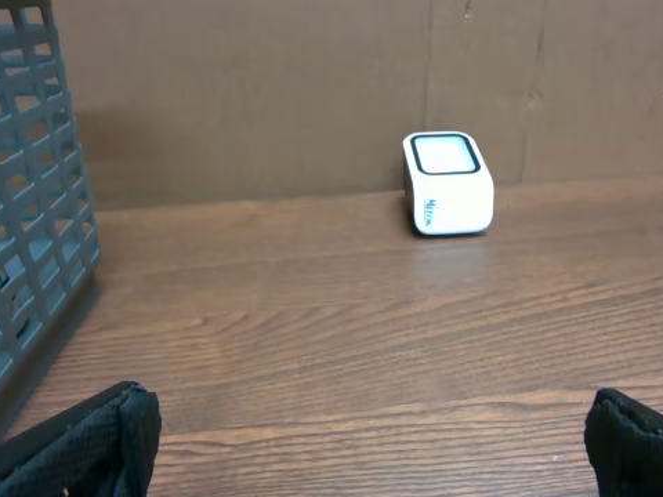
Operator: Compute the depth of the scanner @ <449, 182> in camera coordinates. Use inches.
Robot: ~18.9 inches
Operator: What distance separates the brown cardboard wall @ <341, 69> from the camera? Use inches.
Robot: ~21.9 inches
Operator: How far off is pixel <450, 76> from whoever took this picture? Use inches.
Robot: ~22.1 inches
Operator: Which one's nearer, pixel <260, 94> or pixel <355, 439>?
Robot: Pixel <355, 439>
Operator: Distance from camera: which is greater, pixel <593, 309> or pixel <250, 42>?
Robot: Pixel <250, 42>
